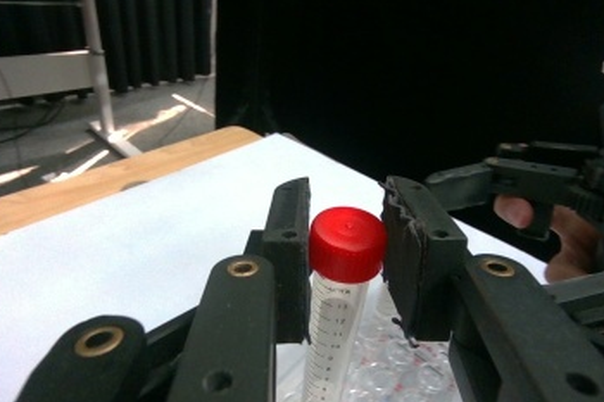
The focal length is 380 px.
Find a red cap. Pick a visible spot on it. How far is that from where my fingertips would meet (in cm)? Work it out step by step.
Where the fingertips would meet: at (344, 221), depth ~ 11.4 cm
Red cap: at (346, 230), depth ~ 9.2 cm
Ahead = object depth - fingertip depth = 9.2 - 11.4 = -2.2 cm
Right of the fingertips ~ -0.1 cm
Down from the fingertips ~ 0.1 cm
Total distance = sqrt(ahead**2 + right**2 + down**2) = sqrt((-2.2)**2 + (-0.1)**2 + 0.1**2) = 2.2 cm
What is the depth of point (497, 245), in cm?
46.6
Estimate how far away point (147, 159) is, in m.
0.55
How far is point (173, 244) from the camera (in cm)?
38.9
